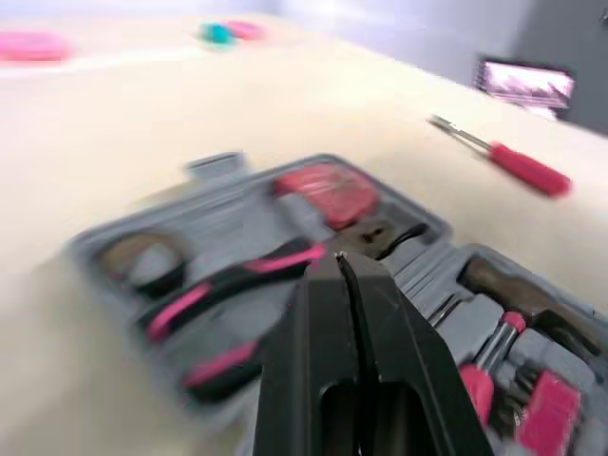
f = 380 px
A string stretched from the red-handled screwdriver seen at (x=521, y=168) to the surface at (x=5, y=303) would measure 16.0 in.
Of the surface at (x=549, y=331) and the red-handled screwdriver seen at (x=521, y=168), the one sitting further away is the red-handled screwdriver seen at (x=521, y=168).
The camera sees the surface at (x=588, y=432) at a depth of 5.8 in.
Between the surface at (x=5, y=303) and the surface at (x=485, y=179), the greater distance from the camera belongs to the surface at (x=485, y=179).
